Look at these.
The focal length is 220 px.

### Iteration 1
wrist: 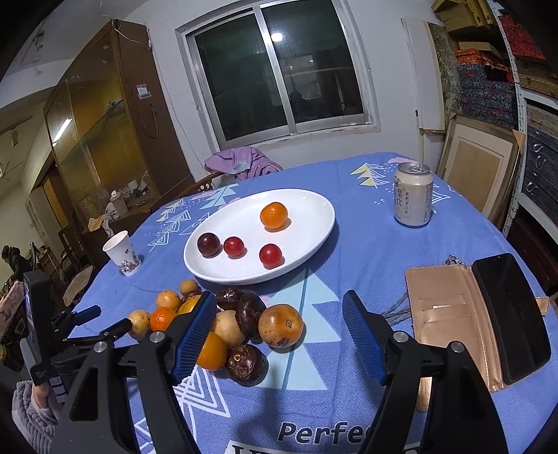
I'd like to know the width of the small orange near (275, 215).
approximately 0.045 m

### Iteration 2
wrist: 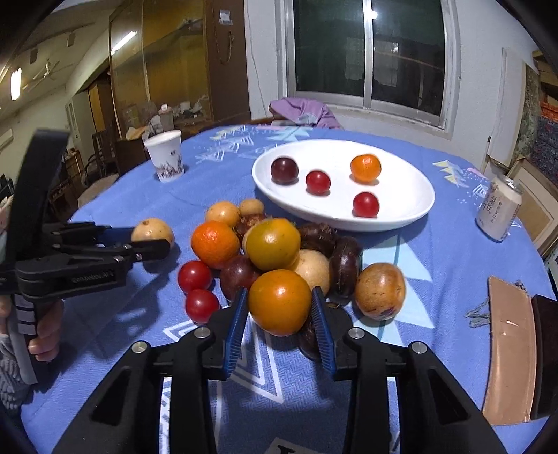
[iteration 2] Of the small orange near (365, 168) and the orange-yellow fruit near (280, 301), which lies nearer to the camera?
the orange-yellow fruit

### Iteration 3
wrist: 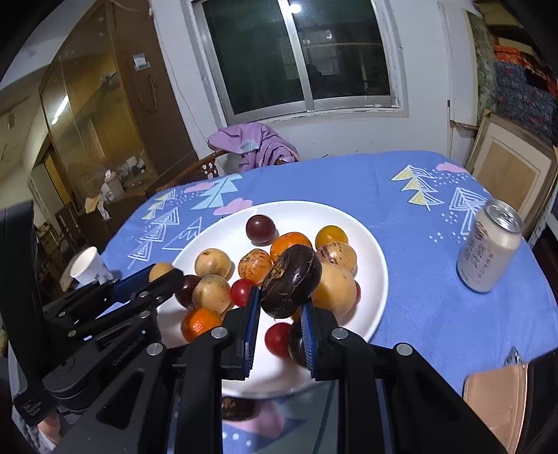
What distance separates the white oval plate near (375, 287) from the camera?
approximately 0.185 m
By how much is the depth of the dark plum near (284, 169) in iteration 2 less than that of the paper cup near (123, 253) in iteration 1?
0.089 m
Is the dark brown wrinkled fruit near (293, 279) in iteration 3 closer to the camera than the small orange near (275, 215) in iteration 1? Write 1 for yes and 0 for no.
1
